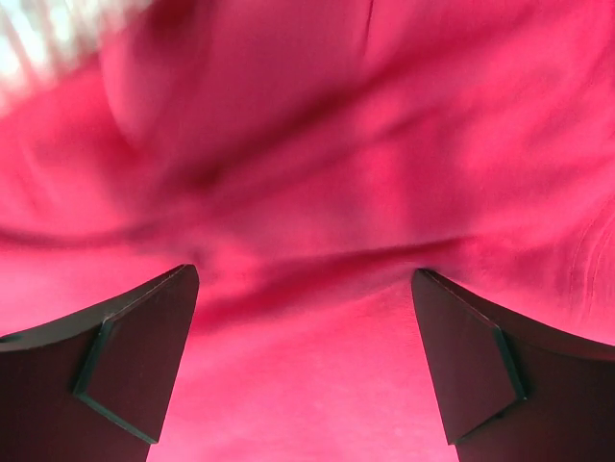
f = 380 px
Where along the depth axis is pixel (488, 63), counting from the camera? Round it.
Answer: 11 centimetres
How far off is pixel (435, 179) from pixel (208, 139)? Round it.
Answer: 8 centimetres
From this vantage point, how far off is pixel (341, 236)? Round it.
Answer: 14 centimetres
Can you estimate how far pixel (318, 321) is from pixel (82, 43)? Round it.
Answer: 13 centimetres
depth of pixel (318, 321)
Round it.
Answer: 16 centimetres
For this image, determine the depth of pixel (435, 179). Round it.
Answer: 13 centimetres
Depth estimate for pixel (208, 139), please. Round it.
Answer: 13 centimetres
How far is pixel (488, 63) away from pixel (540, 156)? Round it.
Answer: 4 centimetres
